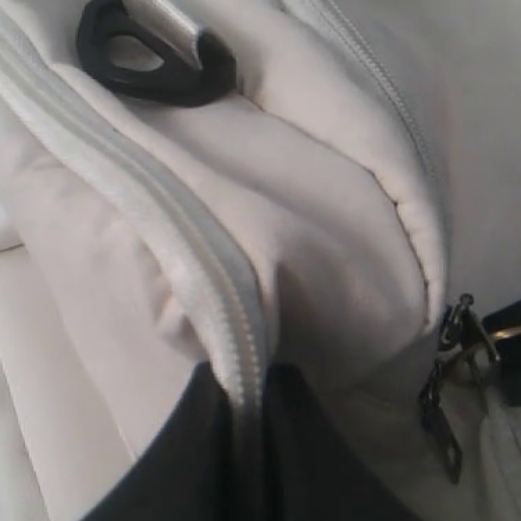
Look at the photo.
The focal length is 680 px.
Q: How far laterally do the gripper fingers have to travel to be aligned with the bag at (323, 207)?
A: 15 mm to the right
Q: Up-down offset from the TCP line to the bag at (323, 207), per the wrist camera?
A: 29 mm up
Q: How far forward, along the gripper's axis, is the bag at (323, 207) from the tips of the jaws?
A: 26 mm
